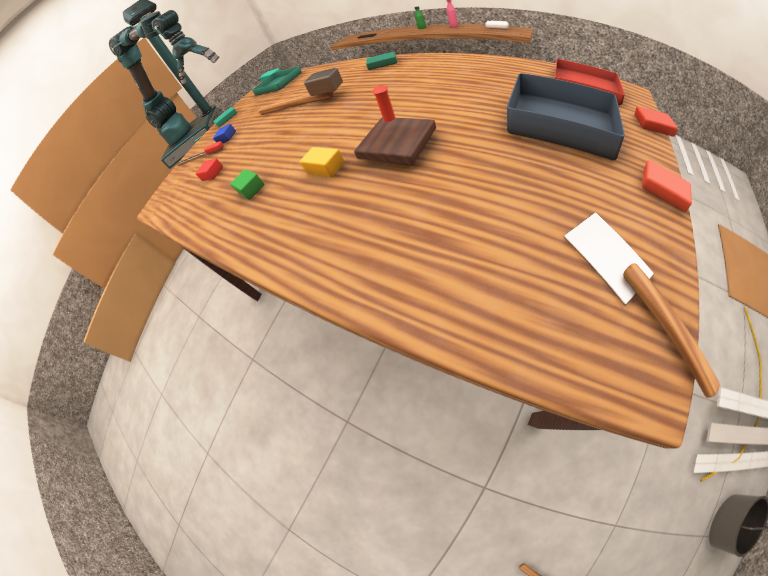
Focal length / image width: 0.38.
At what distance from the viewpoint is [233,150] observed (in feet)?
2.484

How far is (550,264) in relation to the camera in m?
0.340

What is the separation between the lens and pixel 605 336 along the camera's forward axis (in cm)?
28.0

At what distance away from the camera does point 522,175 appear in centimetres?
41.6

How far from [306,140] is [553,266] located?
0.606 meters

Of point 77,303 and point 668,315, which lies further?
point 77,303

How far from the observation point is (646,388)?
0.769ft

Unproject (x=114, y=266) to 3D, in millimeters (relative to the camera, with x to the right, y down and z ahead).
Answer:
(-1956, -156, 1486)

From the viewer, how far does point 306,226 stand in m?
0.490

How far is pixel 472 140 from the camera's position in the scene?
481mm

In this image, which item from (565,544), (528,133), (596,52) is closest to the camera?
(528,133)

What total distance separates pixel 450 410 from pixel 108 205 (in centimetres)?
239.5

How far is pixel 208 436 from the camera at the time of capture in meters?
1.217

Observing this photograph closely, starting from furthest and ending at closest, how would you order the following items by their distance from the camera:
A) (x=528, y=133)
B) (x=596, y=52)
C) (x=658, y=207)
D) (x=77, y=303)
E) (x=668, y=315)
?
(x=77, y=303) > (x=596, y=52) > (x=528, y=133) > (x=658, y=207) > (x=668, y=315)

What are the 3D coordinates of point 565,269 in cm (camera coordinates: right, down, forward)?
(23.6, -2.4, 33.1)

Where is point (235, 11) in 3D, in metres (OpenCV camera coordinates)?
(-1.435, -2.672, 1.656)

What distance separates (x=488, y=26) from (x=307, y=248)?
195.1cm

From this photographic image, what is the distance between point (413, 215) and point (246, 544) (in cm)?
158.3

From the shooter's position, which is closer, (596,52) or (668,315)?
(668,315)

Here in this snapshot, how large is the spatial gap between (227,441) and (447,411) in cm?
107.8

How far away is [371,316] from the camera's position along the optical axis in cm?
37.9

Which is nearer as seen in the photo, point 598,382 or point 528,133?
point 598,382

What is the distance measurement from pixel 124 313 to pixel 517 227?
2.467 meters
